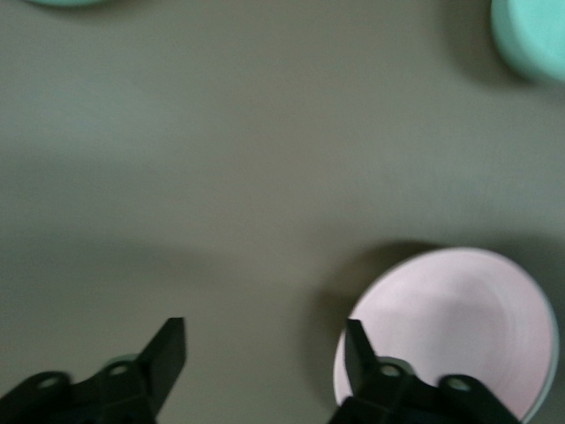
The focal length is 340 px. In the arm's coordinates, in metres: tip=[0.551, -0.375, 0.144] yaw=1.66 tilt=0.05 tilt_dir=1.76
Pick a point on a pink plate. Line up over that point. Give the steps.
Pink plate: at (449, 327)
Spot straight below the gripper: (265, 271)
Error right in the image ≈ 0.165 m
Error up in the image ≈ -0.054 m
Image right, in the arm's axes = (cos(yaw), sin(yaw)) = (cos(1.66), sin(1.66)) = (-0.089, 0.996)
Image up, in the arm's axes = (-sin(yaw), cos(yaw)) = (-0.996, -0.089)
Move = error right × image right + error up × image up = 0.165 × (-0.089, 0.996) + (-0.054) × (-0.996, -0.089) = (0.039, 0.169) m
Goal = tip + move = (0.551, -0.375) + (0.039, 0.169) = (0.590, -0.206) m
Length of the move = √(0.039² + 0.169²) = 0.173 m
Lined up to begin with (within 0.02 m)? 0.173 ≥ 0.02, so no
